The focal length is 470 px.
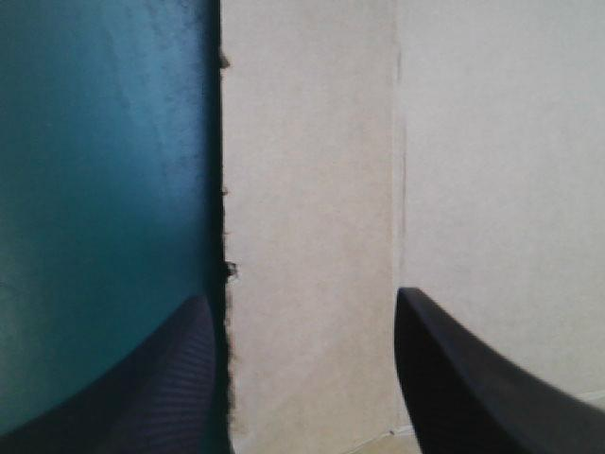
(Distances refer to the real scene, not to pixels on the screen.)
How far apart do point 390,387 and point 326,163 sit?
12.7 centimetres

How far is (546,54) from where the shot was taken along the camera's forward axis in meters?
0.283

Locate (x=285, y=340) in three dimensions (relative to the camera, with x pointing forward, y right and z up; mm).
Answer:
(231, -6, -68)

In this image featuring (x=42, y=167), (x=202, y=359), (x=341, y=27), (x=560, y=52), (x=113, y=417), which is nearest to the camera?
(x=113, y=417)

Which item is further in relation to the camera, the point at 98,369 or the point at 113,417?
the point at 98,369

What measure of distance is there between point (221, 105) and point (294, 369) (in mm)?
134

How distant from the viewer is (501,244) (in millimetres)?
276

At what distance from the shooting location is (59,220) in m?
0.206

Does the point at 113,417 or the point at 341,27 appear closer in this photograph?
the point at 113,417

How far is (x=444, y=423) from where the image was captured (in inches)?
3.40

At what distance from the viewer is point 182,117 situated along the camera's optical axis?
220 millimetres

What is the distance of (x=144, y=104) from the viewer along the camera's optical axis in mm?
215

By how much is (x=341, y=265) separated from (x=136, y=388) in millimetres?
175

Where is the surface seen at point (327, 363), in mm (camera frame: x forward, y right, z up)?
(239, 15, -82)

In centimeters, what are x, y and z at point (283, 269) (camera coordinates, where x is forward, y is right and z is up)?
(23.2, -0.8, -3.3)

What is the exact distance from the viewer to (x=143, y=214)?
21.6 cm

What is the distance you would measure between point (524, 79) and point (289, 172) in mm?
155

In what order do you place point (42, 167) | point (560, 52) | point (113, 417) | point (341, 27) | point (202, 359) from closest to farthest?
point (113, 417) → point (202, 359) → point (42, 167) → point (341, 27) → point (560, 52)

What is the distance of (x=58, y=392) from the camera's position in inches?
8.16

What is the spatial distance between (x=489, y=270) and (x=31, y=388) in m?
0.241

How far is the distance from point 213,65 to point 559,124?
209 millimetres

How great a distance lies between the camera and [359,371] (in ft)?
0.816

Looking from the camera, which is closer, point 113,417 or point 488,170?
point 113,417
